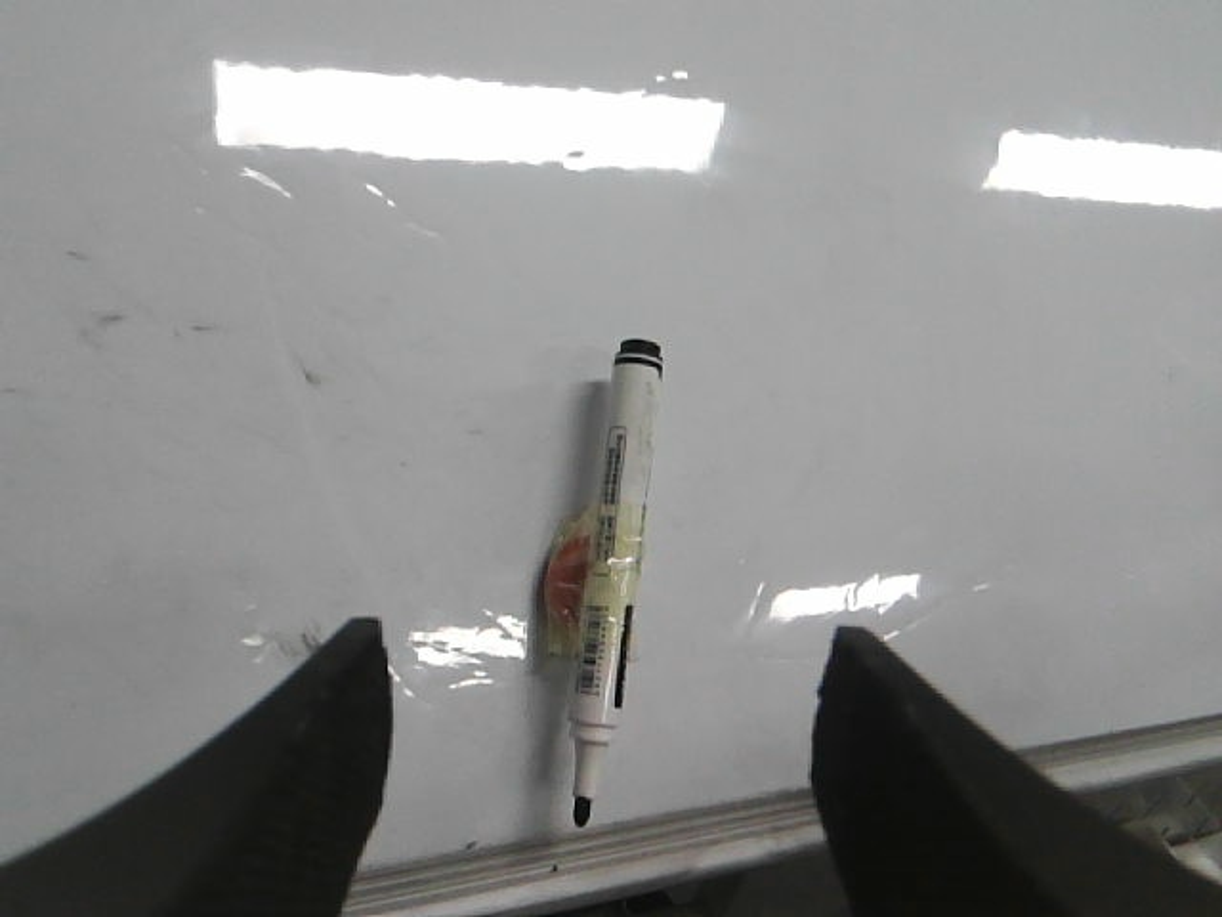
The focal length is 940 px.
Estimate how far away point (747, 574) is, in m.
0.315
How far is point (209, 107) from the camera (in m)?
0.260
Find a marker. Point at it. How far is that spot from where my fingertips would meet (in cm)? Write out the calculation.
Where the fingertips would meet: pixel (608, 688), depth: about 11.6 cm
Marker: pixel (604, 629), depth: about 26.7 cm
Forward = object depth - fingertip depth = 26.7 - 11.6 = 15.1 cm
Right of the fingertips: about -0.2 cm
Down from the fingertips: about 2.6 cm
Distance = sqrt(forward^2 + right^2 + down^2) = sqrt(15.1^2 + (-0.2)^2 + 2.6^2) = 15.3 cm
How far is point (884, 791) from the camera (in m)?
0.095
